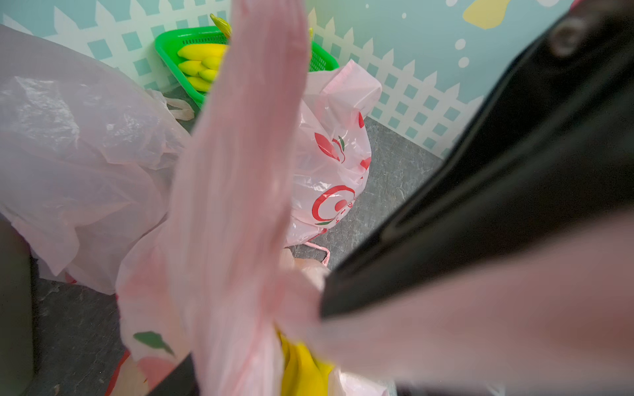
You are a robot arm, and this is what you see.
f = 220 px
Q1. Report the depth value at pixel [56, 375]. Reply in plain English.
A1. Pixel [56, 375] sits 24.4 cm from the camera.

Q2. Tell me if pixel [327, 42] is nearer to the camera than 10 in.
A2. no

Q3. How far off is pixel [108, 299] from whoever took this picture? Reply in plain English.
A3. Relative to the camera, pixel [108, 299] sits at a depth of 29.0 cm.

